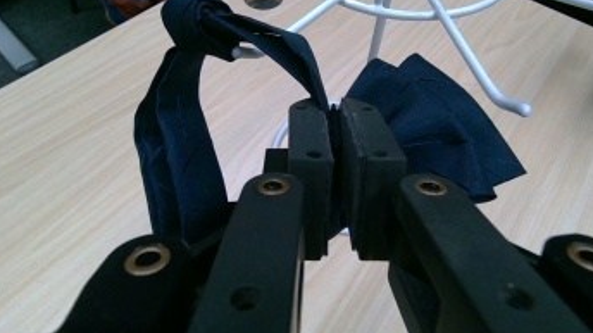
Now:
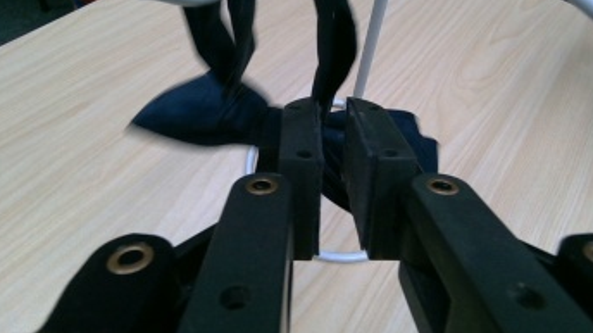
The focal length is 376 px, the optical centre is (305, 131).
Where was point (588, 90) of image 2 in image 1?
[571, 93]
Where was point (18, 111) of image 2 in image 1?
[84, 110]
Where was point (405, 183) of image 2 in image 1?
on the gripper
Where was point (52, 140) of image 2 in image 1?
[113, 134]
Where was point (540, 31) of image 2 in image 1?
[532, 40]
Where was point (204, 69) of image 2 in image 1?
hidden
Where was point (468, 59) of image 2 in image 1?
[464, 65]
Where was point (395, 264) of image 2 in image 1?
hidden
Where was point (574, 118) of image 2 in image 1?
[556, 118]
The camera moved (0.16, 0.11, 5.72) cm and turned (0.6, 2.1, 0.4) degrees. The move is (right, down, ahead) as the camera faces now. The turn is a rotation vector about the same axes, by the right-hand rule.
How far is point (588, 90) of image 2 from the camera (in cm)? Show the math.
Match in image 1: (571, 93)
Lens distortion: small
Without the rotation = (571, 93) rotated by (-0.6, -2.1, -0.4) degrees = (550, 96)
Parallax in x = 550 − 588 = -38 px
Pixels from centre = 550 − 305 = 245 px
Depth = (focal length × move right − pixels from centre × move ahead) / parallax = (376 × 0.16 − 245 × 5.72) / (-38) = (60.16 − 1401.4) / (-38) = -1341.24 / (-38) = 35.3 cm
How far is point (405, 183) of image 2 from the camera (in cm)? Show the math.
Match in image 1: it moves with the camera, so can't triangulate
Depth by eye ≈ 8.1 cm
